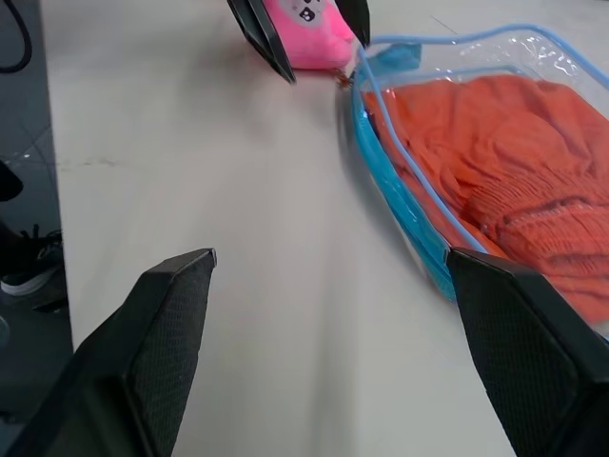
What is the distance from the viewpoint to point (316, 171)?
0.867 feet

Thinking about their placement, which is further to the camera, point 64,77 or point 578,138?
point 64,77

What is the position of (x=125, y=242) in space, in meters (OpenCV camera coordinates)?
(-0.104, 0.008, 0.223)

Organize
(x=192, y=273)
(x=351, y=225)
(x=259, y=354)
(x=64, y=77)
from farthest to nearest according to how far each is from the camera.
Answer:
(x=64, y=77) → (x=351, y=225) → (x=259, y=354) → (x=192, y=273)

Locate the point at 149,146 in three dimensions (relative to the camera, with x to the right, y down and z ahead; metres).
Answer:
(-0.110, -0.060, 0.274)

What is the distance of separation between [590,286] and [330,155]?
175 millimetres

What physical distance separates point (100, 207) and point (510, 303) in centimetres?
23.8

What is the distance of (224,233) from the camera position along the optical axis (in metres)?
0.23

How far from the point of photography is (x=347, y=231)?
23.4 cm

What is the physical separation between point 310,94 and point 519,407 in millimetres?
291

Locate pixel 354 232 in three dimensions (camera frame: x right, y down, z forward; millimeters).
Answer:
(34, 3, 234)

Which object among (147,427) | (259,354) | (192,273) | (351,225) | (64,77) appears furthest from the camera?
(64,77)

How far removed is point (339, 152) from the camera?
27.7 cm

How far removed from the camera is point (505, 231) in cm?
21.5

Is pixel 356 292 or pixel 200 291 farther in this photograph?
pixel 356 292

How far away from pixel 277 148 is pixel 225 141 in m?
0.04

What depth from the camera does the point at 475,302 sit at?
85mm

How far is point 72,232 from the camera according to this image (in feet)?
0.74

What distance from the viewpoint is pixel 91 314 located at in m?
0.19

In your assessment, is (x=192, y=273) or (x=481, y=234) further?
(x=481, y=234)

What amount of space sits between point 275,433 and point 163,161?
192 mm

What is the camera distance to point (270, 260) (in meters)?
0.22

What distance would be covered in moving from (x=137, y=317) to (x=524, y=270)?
0.07 metres
